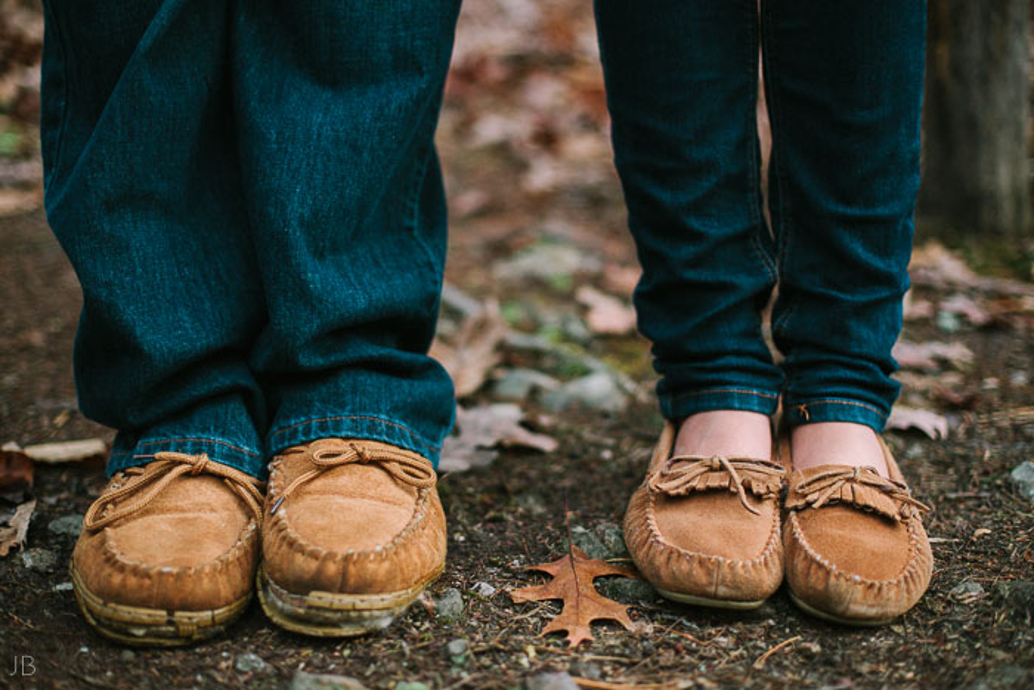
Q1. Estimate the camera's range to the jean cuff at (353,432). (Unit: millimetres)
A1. 758 mm.

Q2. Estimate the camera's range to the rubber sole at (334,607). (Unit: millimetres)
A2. 674 mm.

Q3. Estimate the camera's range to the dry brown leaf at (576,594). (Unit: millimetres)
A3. 732 mm.

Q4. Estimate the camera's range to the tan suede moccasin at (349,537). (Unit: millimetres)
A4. 685 mm.

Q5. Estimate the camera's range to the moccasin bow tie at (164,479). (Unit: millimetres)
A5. 713 mm.

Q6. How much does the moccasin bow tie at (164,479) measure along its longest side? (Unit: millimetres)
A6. 109 mm.

